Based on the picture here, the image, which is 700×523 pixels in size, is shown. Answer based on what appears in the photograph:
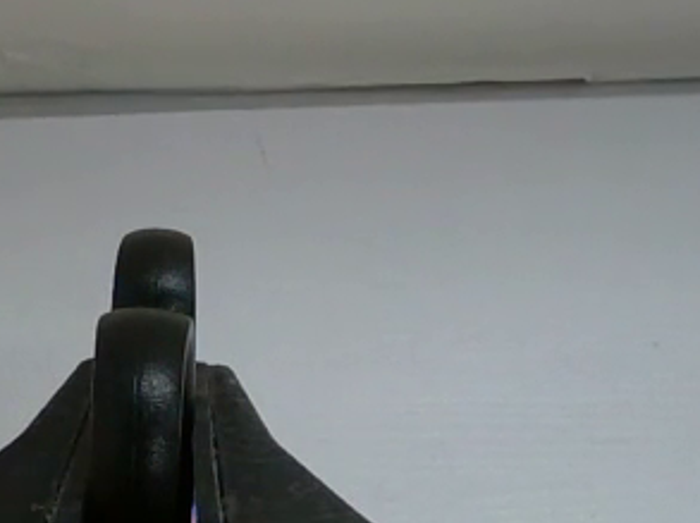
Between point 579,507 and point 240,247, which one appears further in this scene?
point 240,247

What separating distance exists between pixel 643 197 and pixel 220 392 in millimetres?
346

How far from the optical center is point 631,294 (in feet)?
1.309

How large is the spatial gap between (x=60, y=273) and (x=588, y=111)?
261 mm

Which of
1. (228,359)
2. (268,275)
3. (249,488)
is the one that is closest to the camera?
(249,488)

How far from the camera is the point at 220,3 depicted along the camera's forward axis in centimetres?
43.8

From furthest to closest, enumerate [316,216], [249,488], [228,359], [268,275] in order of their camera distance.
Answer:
1. [316,216]
2. [268,275]
3. [228,359]
4. [249,488]

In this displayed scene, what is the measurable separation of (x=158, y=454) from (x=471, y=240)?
315 mm

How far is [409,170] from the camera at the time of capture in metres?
0.431

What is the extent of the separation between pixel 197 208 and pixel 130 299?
0.279 metres

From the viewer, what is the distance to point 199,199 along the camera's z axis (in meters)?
0.407

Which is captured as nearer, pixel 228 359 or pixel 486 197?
pixel 228 359

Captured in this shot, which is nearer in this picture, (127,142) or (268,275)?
(268,275)

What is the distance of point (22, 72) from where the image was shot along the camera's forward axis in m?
0.450

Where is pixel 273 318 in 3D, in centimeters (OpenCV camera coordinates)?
(-3.1, 2.3, 37.0)

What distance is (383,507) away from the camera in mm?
325

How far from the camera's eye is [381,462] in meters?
0.336

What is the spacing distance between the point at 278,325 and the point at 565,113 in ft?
0.616

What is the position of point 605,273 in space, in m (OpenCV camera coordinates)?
(0.103, 0.005, 0.404)

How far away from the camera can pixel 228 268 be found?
1.260ft

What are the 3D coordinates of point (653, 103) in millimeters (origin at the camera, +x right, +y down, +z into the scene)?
(143, -76, 478)

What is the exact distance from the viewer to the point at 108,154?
16.51 inches

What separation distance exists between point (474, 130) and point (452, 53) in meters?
0.050
